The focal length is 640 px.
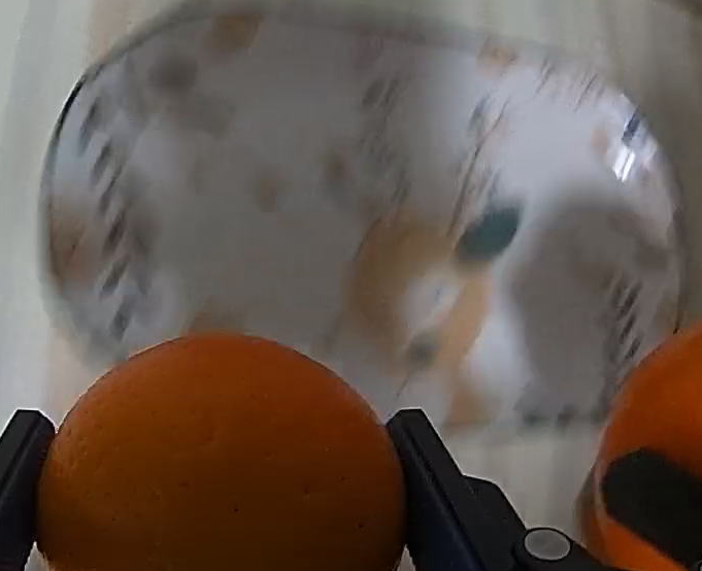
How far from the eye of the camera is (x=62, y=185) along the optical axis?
0.196 metres

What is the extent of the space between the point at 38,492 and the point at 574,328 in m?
0.244

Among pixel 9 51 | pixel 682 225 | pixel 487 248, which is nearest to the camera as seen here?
pixel 9 51

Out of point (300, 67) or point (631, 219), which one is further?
point (631, 219)

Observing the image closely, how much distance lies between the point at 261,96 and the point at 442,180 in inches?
3.28

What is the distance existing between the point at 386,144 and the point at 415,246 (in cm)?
4.3

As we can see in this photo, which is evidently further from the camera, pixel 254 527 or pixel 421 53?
pixel 421 53

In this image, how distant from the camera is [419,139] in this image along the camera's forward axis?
0.859 feet

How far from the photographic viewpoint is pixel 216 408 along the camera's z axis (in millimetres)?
87

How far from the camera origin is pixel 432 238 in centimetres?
26.1

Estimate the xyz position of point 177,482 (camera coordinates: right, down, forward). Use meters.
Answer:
(-0.023, 0.028, 0.083)

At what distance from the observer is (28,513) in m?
0.087

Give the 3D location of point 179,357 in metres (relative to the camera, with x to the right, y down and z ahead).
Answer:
(-0.025, 0.011, 0.092)

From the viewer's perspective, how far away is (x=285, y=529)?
0.085 m

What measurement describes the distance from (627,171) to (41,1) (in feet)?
0.914

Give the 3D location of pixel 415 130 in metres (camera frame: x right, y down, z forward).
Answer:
(0.029, -0.064, 0.261)

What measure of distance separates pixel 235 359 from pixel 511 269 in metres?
0.199

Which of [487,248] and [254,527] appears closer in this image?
[254,527]

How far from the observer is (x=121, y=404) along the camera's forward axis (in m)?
0.087

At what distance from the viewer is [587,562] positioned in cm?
7.3

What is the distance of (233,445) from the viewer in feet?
0.280

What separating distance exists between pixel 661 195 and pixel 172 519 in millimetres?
279

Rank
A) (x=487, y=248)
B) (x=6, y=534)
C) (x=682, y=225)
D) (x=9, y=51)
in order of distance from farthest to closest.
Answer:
(x=682, y=225) → (x=487, y=248) → (x=9, y=51) → (x=6, y=534)
